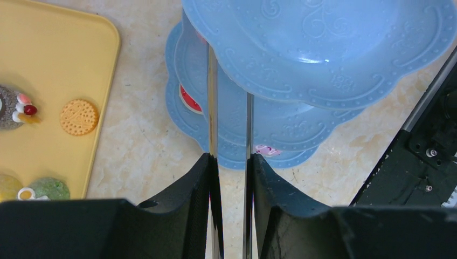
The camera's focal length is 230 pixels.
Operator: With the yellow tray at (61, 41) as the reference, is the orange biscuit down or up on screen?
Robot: down
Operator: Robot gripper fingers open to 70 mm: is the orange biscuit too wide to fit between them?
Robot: no
